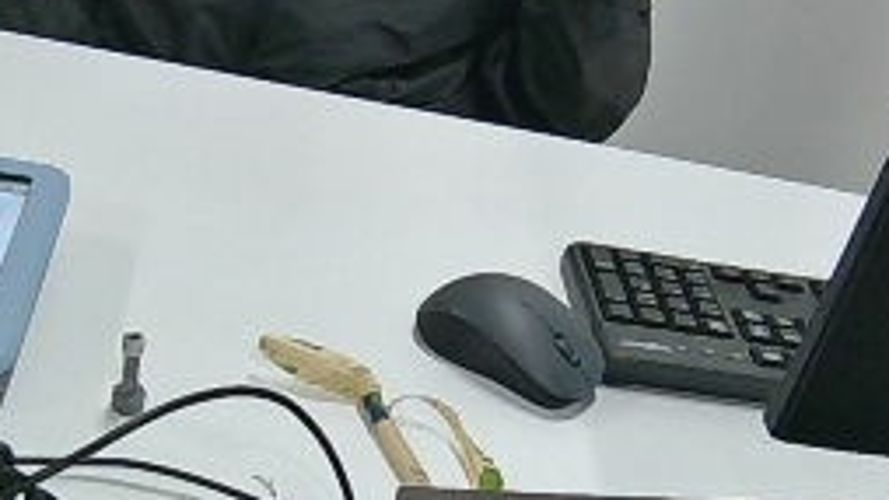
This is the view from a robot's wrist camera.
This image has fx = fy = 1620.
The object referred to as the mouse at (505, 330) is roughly 9.7 cm long.
